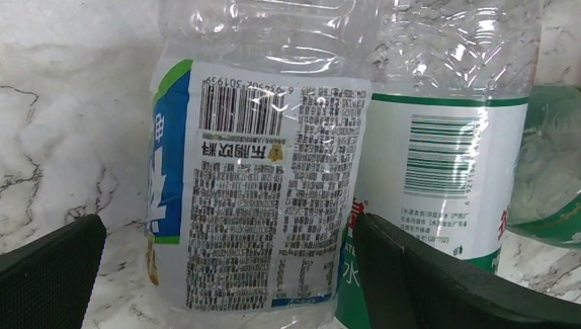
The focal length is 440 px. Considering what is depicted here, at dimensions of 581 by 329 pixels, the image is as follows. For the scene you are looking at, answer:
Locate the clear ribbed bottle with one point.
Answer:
[262,174]

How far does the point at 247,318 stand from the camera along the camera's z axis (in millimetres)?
129

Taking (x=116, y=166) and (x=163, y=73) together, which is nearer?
(x=163, y=73)

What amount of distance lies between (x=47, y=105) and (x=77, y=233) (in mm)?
59

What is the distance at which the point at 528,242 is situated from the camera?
25.2cm

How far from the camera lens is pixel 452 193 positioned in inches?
5.68

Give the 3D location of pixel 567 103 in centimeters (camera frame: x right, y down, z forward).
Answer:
(10.4, -2.3, 17.6)

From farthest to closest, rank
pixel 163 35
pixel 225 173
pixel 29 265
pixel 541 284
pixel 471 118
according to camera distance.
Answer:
pixel 541 284, pixel 163 35, pixel 471 118, pixel 225 173, pixel 29 265

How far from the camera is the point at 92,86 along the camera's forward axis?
15.7 centimetres

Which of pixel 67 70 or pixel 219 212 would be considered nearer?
pixel 219 212

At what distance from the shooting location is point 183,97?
0.112 m

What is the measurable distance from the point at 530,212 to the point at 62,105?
0.182 meters

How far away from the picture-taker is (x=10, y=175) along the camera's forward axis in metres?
0.154

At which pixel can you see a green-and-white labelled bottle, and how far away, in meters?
[443,174], 0.143 meters

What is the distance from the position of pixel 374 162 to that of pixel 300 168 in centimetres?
3.7

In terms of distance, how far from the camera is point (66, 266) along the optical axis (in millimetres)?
113

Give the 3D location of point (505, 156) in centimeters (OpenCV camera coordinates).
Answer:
(6.9, -0.3, 14.8)

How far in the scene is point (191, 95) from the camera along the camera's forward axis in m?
0.111
